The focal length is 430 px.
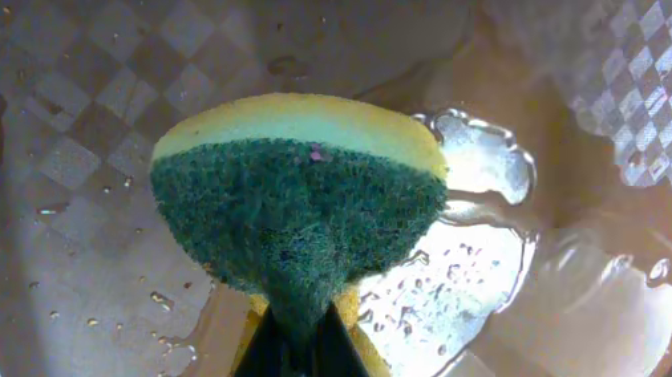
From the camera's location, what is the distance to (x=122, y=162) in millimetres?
123

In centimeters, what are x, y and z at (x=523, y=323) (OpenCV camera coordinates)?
(9.8, 7.1, 23.6)

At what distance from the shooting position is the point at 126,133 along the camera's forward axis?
0.120 m

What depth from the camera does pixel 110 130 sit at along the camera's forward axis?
0.388 feet

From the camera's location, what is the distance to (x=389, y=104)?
0.505 ft

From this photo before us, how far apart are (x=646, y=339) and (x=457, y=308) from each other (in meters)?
0.175

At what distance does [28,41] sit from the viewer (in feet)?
0.336

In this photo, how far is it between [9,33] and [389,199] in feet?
0.334

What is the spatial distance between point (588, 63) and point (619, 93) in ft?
0.092

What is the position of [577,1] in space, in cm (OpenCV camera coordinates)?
(9.5, -7.4, 17.2)

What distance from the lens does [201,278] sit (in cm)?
14.8

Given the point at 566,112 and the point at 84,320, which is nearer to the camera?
the point at 84,320

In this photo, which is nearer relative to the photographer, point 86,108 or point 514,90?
point 86,108

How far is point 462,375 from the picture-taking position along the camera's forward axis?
23.1 centimetres

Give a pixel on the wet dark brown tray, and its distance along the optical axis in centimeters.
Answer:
(53, 130), 11.2 centimeters

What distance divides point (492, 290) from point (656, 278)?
0.134 metres

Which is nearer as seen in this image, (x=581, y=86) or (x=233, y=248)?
(x=233, y=248)

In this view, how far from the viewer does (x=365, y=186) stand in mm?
79

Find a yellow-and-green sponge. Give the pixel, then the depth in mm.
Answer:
[298, 198], 77 mm
